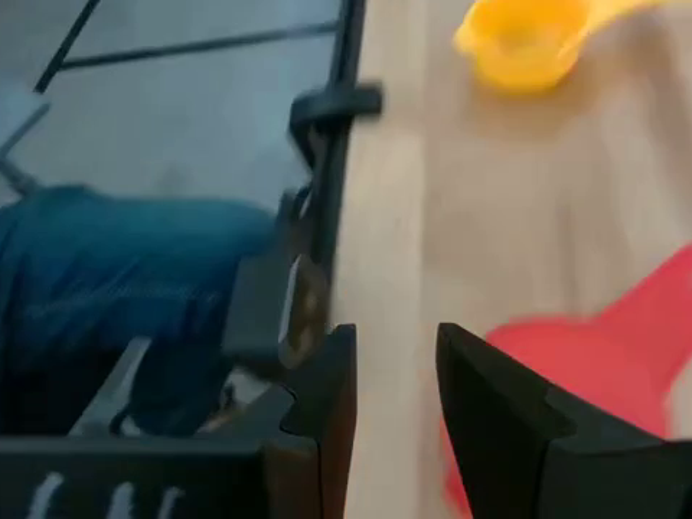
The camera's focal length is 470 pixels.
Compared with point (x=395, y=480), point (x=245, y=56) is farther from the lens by 1.4 m.
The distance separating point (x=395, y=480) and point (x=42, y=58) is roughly 2.3 m.
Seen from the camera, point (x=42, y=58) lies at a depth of 1.9 m.
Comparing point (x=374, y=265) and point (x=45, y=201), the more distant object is point (x=45, y=201).
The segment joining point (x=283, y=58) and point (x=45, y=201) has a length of 1.2 m.
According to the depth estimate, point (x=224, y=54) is 1.7 m from the camera.
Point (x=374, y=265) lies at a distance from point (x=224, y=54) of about 1.7 m.
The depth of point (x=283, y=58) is 1.6 m.
